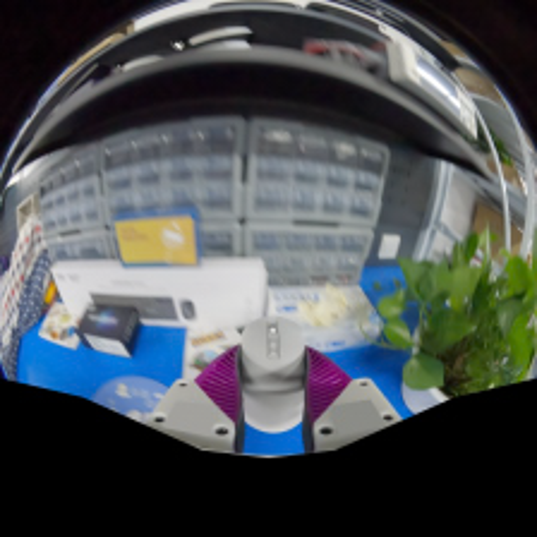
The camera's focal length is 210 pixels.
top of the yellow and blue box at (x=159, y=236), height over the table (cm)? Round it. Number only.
23
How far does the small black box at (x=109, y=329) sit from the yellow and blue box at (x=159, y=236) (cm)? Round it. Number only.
21
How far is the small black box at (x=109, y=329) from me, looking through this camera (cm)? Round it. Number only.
29
